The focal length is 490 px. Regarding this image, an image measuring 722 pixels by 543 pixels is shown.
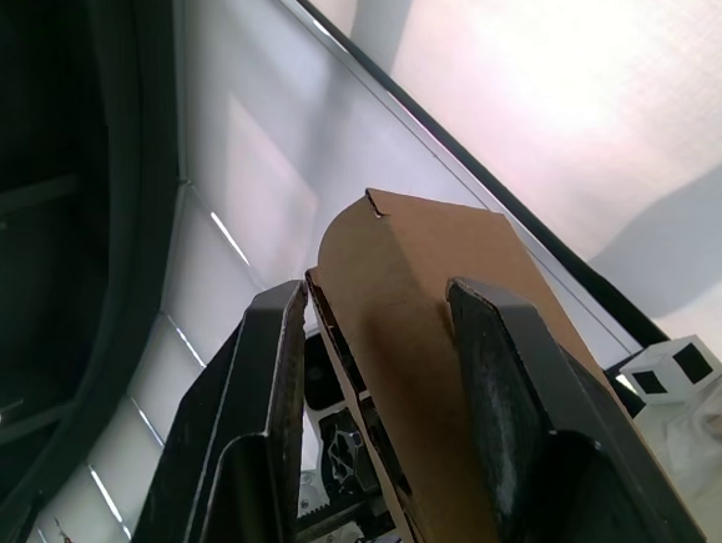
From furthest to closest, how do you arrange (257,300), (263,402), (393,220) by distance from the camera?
(393,220) → (257,300) → (263,402)

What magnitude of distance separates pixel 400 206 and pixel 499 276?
32 millimetres

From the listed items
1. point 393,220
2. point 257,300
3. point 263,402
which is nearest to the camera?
point 263,402

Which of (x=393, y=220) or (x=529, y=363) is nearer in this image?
(x=529, y=363)

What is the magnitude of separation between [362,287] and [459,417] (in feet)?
0.13

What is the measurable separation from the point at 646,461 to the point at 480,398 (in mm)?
25

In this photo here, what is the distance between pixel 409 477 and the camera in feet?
0.32

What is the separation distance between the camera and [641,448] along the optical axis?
0.208 feet

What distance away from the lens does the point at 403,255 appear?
0.12 meters

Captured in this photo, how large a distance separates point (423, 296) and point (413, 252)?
14 millimetres

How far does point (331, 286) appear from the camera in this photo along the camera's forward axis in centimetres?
12.9

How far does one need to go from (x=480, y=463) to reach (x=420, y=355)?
2.4 cm

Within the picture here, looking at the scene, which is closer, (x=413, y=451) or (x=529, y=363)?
(x=529, y=363)

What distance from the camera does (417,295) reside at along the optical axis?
106 millimetres

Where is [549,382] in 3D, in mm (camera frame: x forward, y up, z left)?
(66, -15, -25)

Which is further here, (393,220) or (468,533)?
(393,220)

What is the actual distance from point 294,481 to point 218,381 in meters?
0.02

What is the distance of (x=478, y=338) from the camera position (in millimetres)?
85

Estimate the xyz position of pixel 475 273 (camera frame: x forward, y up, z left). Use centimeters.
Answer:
(12.0, -0.1, -2.8)

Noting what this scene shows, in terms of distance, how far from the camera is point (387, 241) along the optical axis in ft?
0.40

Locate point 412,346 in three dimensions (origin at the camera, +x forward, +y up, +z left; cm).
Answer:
(10.1, -1.5, -1.0)

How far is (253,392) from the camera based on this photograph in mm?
65

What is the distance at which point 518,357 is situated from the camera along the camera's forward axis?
7.0cm
